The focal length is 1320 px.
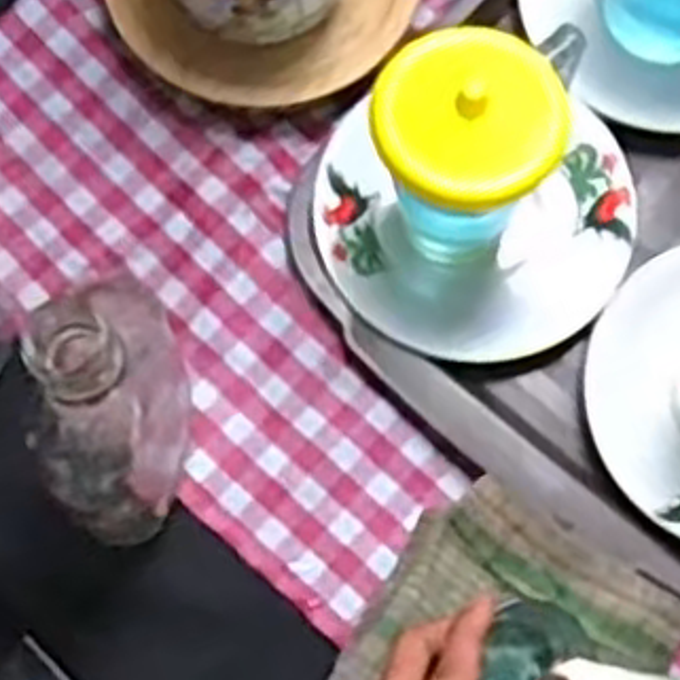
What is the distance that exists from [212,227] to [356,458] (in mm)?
128

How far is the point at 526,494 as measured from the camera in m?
0.579

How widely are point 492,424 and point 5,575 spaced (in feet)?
0.720

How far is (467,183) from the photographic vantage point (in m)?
0.519

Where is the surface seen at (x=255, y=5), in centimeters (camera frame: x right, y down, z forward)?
(-3.7, -14.8, 58.3)

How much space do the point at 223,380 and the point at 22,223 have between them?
12.4 cm

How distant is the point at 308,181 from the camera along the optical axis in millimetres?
626

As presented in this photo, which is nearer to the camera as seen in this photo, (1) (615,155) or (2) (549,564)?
(2) (549,564)

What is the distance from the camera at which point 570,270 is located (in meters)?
0.613

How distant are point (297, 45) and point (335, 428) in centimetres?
18.1

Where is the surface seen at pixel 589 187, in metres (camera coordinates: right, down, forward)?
(0.119, -0.072, 0.623)

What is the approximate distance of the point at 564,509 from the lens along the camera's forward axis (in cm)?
57.9

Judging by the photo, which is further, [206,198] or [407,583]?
[206,198]

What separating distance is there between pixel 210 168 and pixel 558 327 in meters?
0.182

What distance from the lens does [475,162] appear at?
1.700 feet

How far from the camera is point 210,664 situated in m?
0.585

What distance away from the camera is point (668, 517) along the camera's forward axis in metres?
0.578

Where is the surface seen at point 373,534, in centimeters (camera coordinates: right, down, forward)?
(1.5, 8.8, 59.9)

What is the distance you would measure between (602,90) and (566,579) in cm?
23.8

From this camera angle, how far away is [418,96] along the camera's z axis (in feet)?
1.691

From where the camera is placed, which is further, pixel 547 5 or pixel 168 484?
pixel 547 5
